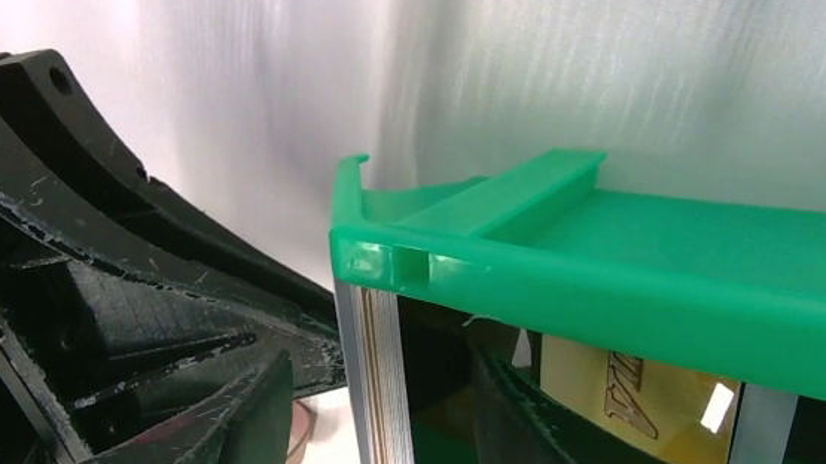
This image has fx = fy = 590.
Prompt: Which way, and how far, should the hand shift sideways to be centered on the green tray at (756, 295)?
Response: For the green tray at (756, 295): 45 millimetres to the right.

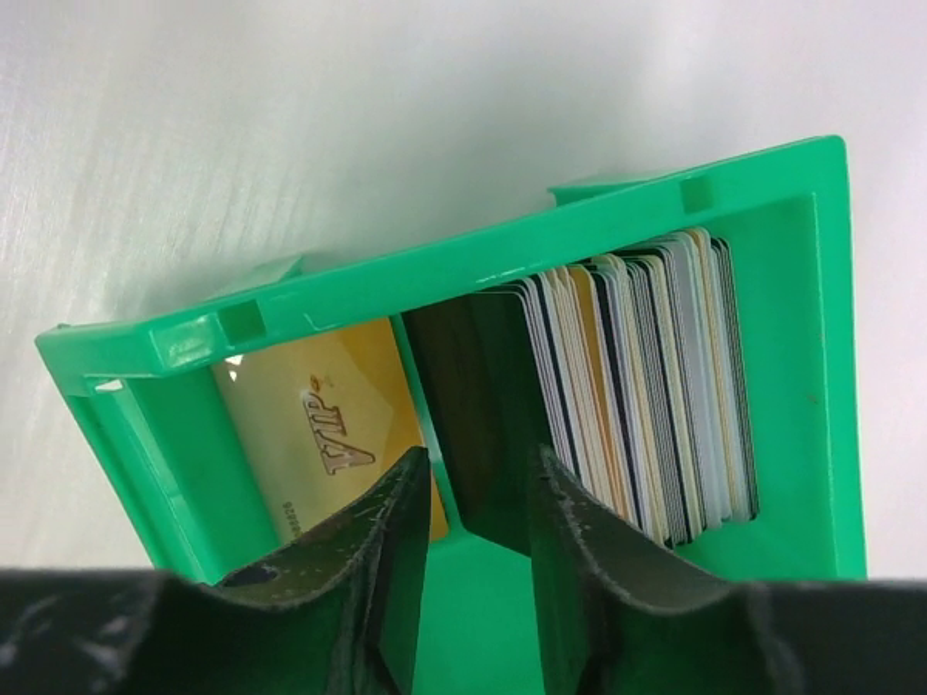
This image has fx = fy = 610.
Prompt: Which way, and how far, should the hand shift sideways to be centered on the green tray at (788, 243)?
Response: For the green tray at (788, 243): 71 millimetres to the right.

